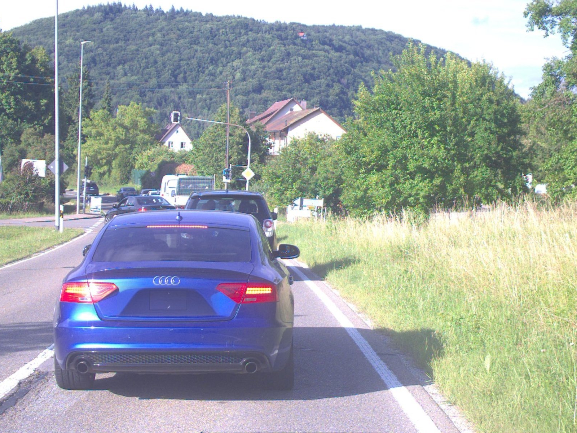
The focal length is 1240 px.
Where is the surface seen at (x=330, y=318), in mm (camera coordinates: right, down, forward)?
(525, 1260, 15366)

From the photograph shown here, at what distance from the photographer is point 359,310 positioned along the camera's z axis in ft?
55.0

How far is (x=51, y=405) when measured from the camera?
8930mm

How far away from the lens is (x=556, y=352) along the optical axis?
1002 cm

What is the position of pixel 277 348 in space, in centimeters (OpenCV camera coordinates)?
(-8, 91, 864)

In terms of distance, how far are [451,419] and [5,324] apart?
23.6 ft

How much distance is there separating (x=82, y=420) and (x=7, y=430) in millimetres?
620

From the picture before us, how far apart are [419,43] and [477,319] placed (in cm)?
3137

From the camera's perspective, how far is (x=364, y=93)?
42.6 metres

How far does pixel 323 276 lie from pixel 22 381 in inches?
534

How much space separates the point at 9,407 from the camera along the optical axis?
8.87 metres

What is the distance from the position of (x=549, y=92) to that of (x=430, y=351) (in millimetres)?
26072

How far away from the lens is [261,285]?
864cm

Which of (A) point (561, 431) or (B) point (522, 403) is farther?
(B) point (522, 403)

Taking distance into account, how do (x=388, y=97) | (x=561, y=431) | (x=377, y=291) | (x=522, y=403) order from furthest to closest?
(x=388, y=97) > (x=377, y=291) > (x=522, y=403) > (x=561, y=431)

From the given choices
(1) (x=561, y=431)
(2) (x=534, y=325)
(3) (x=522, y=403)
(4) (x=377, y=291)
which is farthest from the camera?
(4) (x=377, y=291)

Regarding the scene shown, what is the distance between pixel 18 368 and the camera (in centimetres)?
1077

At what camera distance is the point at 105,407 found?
8.93 metres

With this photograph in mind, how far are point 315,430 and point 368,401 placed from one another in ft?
4.32

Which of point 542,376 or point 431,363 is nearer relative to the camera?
point 542,376

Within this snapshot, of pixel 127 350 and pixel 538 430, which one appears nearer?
pixel 538 430

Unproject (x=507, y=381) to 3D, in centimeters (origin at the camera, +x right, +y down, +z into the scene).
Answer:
(166, 124, 938)

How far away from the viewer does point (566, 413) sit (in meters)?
7.56
